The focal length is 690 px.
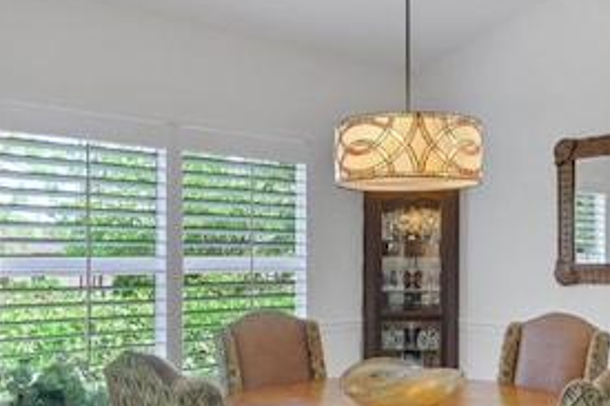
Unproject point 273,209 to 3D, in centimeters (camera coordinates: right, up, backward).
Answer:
(-17, -5, -428)

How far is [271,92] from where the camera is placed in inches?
172

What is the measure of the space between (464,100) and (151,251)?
2.24 m

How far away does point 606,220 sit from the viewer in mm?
3629

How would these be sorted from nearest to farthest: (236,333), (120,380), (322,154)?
1. (120,380)
2. (236,333)
3. (322,154)

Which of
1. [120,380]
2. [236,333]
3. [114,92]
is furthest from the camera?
[114,92]

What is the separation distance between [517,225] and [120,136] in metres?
2.32

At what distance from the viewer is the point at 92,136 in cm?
365

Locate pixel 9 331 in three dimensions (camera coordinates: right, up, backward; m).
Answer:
(-1.36, -0.61, -3.36)

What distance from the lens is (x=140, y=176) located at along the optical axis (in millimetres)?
3785

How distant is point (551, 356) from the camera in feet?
9.08

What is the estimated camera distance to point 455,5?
407 centimetres

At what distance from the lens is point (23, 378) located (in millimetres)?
3085

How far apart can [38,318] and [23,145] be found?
2.69ft

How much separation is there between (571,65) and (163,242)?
2489 millimetres

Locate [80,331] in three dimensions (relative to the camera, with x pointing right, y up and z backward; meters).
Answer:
(-1.10, -0.65, -3.53)

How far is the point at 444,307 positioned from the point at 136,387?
2863mm

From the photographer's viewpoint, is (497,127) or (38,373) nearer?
(38,373)

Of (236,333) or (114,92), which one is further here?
(114,92)

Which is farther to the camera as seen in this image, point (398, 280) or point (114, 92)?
point (398, 280)

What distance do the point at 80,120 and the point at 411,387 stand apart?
2.27 meters

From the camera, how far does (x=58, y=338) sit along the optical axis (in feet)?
11.4

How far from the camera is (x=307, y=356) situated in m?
3.19
